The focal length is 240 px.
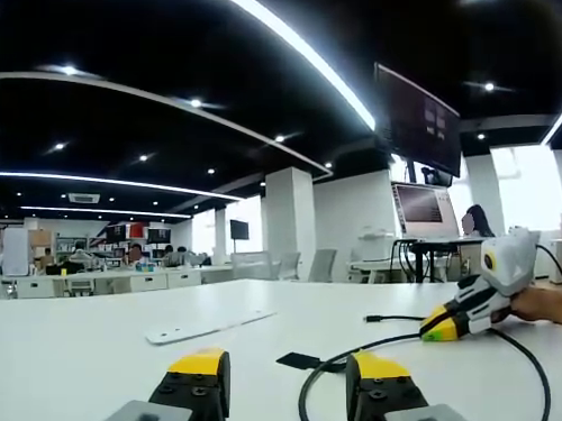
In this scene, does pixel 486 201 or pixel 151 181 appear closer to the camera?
pixel 486 201

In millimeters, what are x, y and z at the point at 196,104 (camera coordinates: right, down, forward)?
(-975, -1255, 2454)

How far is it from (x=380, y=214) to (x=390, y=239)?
8.140 ft

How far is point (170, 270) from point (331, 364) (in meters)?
2.343

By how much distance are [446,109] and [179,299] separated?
1.354 m

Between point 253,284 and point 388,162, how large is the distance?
4468mm

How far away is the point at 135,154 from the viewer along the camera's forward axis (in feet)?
11.599

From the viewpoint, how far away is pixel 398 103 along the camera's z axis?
76.0cm

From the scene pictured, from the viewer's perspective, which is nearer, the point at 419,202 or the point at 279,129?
the point at 419,202

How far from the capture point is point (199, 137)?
3512mm

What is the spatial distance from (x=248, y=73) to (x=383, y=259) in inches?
97.59

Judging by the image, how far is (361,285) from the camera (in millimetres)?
774

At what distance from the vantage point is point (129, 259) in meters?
3.406

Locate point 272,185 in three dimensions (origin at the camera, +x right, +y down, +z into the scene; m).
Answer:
(-0.168, -0.498, 4.764)

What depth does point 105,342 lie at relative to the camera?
251mm

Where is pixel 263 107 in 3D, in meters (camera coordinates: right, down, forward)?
(-0.234, -1.403, 2.992)

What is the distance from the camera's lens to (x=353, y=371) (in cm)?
8.4

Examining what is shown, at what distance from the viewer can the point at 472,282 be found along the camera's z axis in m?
0.463

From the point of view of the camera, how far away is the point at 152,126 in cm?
298.0

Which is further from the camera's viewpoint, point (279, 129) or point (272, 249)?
point (272, 249)

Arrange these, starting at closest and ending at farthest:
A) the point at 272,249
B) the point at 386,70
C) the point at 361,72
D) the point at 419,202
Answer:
the point at 386,70
the point at 419,202
the point at 361,72
the point at 272,249

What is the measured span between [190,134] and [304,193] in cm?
237.1

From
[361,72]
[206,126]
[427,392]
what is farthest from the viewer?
[206,126]
